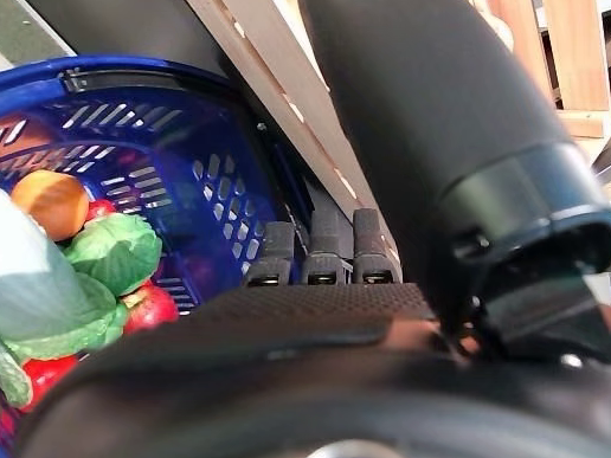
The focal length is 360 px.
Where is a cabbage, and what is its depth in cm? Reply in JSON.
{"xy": [116, 250], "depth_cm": 41.4}
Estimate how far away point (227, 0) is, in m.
0.230
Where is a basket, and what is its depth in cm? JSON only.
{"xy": [147, 131], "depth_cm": 37.9}
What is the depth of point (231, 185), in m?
0.410
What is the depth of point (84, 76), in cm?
24.9
